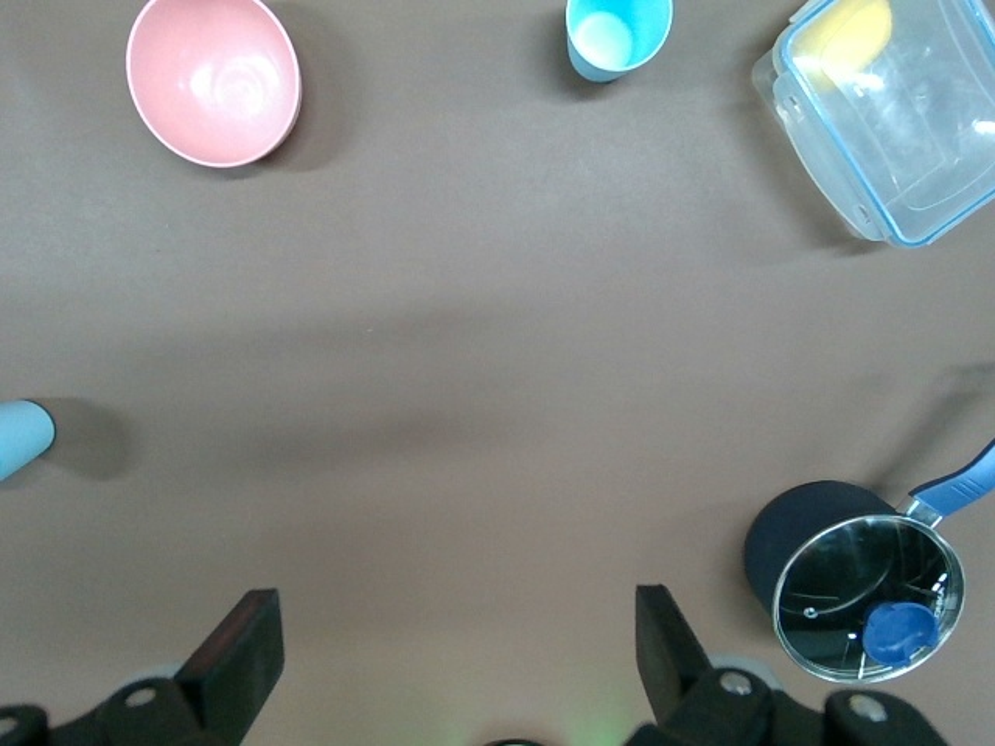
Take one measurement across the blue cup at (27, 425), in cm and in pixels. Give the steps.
Physical size ≈ 6.1 cm
Edge pixels: (27, 401), (27, 463)
Size in the image = 463 − 401 = 62 px
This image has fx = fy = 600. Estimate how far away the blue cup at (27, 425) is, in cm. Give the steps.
Depth = focal length × physical size ÷ size in the image = 600 × 6.1 ÷ 62 = 59.0 cm
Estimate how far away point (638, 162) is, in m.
0.529
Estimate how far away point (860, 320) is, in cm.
56.2
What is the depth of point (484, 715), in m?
0.678
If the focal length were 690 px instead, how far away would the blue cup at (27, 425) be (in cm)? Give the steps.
Depth = focal length × physical size ÷ size in the image = 690 × 6.1 ÷ 62 = 67.9 cm
